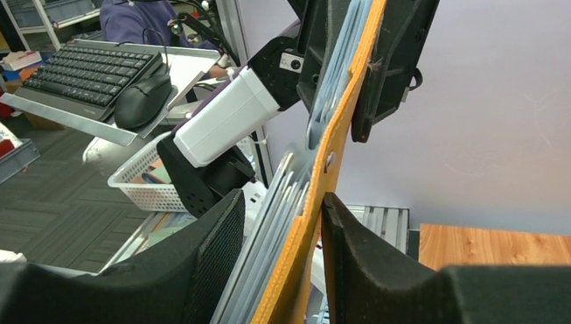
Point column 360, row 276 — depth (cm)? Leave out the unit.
7
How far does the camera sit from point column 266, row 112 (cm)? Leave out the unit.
37
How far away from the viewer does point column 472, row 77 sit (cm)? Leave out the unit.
60
